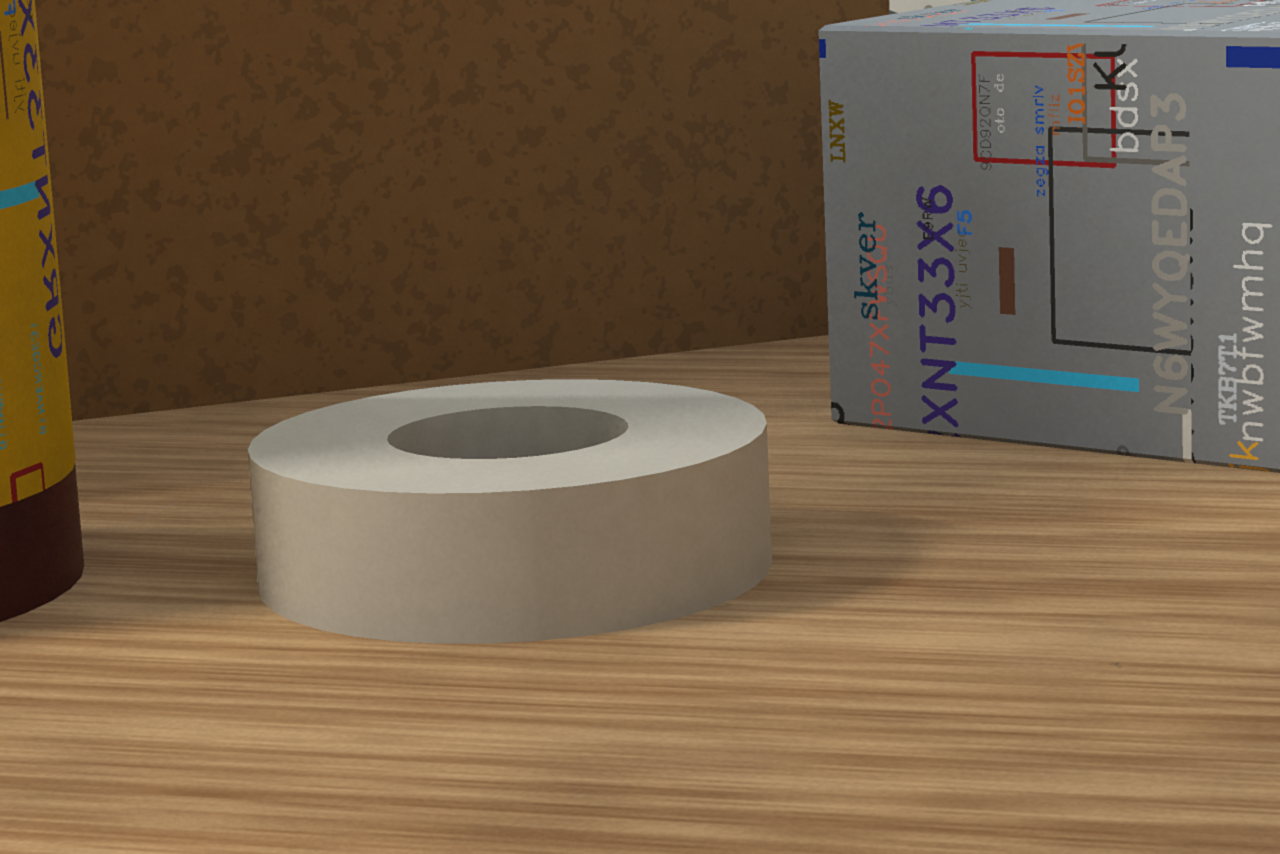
Q: Who is nearer to the camera, pixel (7, 92) or pixel (817, 41)? Tell me briefly.
A: Pixel (7, 92), I think.
Q: Who is nearer to the camera, pixel (46, 782) or pixel (1257, 441)? Tell me briefly.
A: Pixel (46, 782), I think.
Q: Who is nearer to the camera, pixel (1045, 530) or pixel (805, 695)? Tell me briefly.
A: Pixel (805, 695), I think.
Q: Work out how far pixel (907, 546) is from the camera's viewpoint. A rough figure will do. Tell me briefly.
A: 399 mm from the camera.
Q: Not the pixel distance, the real one: how far is pixel (817, 41) from pixel (7, 92)? A rough figure will do. Tell me briefly.
A: I'd say 200 mm.
